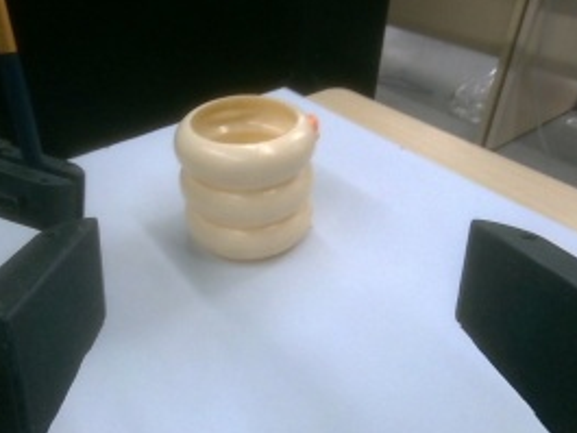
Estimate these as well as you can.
- Range to point (x=229, y=66)?
- approximately 114.0 centimetres
- Range to point (x=493, y=218)?
- approximately 41.4 centimetres
- Range to point (x=393, y=351)?
- approximately 30.4 centimetres
- Range to point (x=362, y=9)?
- approximately 133.1 centimetres
- Range to point (x=218, y=48)?
- approximately 109.8 centimetres
- Range to point (x=369, y=377)?
- approximately 28.8 centimetres
- Measure how far point (x=168, y=33) and point (x=362, y=9) are from each other.
- approximately 60.4 centimetres
